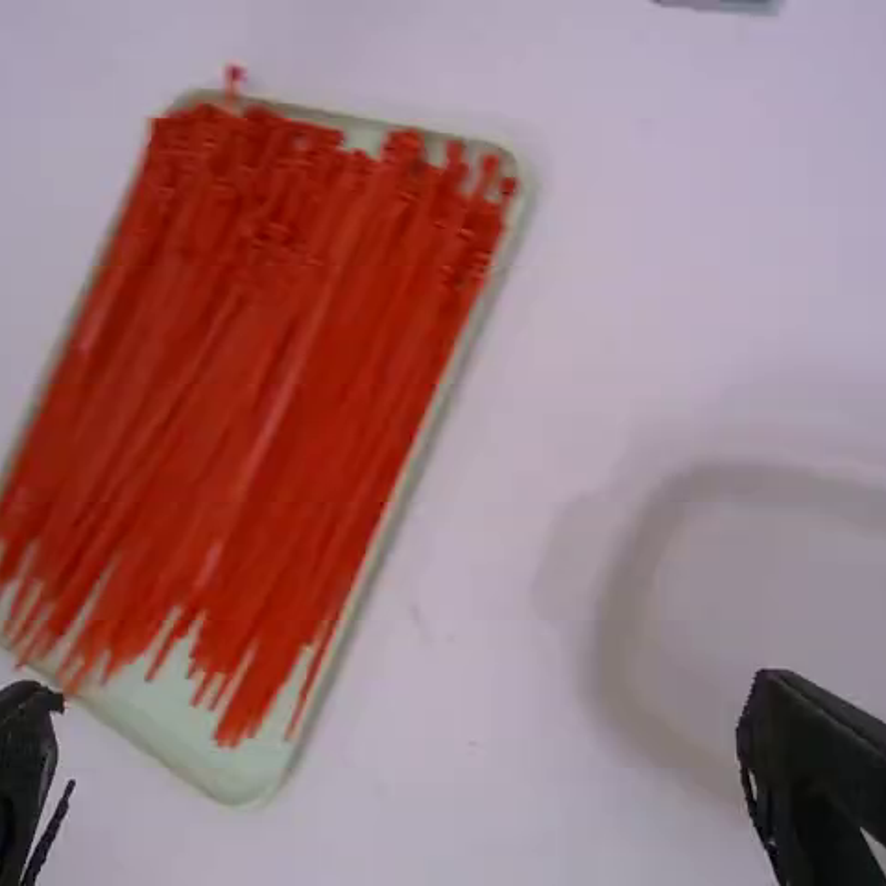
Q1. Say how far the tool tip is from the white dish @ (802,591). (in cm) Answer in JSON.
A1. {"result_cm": 26.9}

